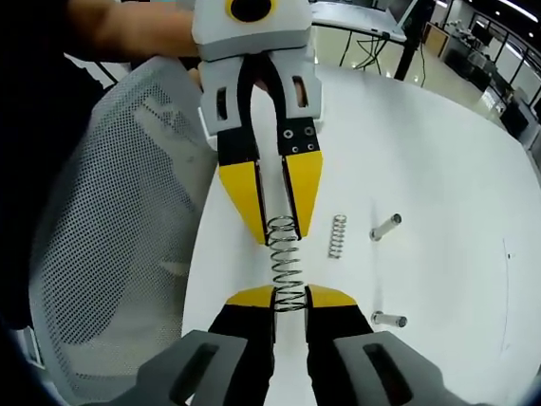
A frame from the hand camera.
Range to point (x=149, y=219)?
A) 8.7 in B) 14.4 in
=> A)
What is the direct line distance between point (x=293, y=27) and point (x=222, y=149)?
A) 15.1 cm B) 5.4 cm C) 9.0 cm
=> C)
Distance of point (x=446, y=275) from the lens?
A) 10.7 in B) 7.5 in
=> B)
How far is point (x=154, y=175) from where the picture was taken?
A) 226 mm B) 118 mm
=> A)
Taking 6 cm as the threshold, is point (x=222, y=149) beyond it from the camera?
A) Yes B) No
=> A)
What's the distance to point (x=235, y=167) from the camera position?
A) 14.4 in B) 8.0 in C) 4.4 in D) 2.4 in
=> C)
